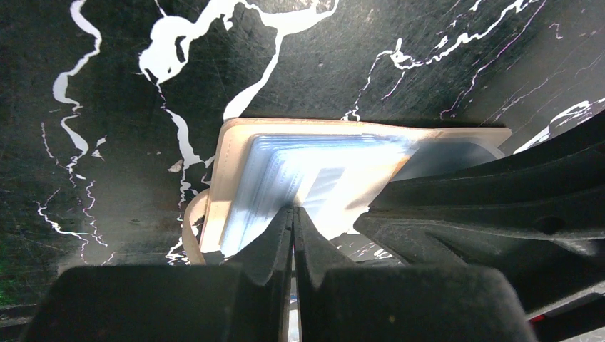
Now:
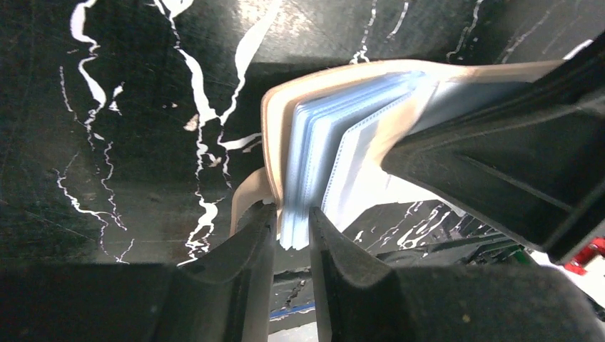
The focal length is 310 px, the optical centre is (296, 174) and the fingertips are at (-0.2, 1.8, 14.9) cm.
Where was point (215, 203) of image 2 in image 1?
[196, 226]
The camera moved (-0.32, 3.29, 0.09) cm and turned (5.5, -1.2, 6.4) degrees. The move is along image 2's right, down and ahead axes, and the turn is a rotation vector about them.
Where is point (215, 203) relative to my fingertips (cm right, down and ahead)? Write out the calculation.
Same point in image 1: (196, 226)
Lens distortion: small
With the camera's turn undone = (196, 226) rotated by (-5.5, 1.2, -6.4) degrees = (209, 267)
Shift in y = 267 - 203 = 64 px
Pixels from centre = 267 - 174 = 93 px
Depth = (focal length * move down - pixels from centre * move ahead) / shift = (310 * 3.29 - 93 * 0.09) / 64 = (1019.9 - 8.37) / 64 = 1011.53 / 64 = 15.8 cm
Right of the camera = (x - centre x) * depth / focal length = (215 - 296) * 15.8 / 310 = -4.1 cm
Down from the camera = (y - centre y) * depth / focal length = (203 - 174) * 15.8 / 310 = 1.5 cm
From the fingertips = (right, down, depth) - fingertips = (-4.1, 1.5, 15.8) - (-0.2, 1.8, 14.9) = (-3.9, -0.3, 0.9) cm
Is that point where the fingertips would close? maybe
